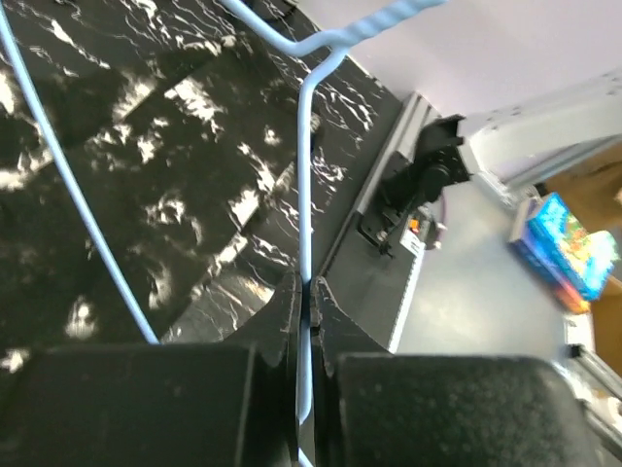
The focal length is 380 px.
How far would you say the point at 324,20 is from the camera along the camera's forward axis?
705 millimetres

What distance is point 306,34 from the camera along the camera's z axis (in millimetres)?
652

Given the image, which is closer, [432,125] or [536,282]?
[432,125]

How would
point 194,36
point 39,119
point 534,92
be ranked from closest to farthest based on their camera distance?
point 39,119 < point 194,36 < point 534,92

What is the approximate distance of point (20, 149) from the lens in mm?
322

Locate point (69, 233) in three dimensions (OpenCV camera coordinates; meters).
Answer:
(-0.205, -0.003, 0.316)

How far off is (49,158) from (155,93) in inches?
5.33

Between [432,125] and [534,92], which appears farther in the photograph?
[534,92]

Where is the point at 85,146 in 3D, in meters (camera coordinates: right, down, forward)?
(-0.210, -0.084, 0.346)

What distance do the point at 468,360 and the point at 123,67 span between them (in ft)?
1.522

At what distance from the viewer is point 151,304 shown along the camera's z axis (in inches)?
12.71

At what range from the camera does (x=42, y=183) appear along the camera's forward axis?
320 mm

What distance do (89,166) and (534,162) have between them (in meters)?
0.788

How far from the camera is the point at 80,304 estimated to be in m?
0.296

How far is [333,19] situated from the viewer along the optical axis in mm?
710

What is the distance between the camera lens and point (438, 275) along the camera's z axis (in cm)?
58.7

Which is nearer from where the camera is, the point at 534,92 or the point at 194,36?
the point at 194,36

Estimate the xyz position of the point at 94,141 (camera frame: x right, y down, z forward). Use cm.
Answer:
(-20.4, -8.9, 35.2)

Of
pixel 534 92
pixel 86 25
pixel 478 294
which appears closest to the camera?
pixel 86 25

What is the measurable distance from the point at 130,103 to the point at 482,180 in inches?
26.33

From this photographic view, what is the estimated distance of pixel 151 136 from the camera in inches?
14.97

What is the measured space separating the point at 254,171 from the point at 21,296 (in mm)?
247

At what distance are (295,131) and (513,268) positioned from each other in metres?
0.501
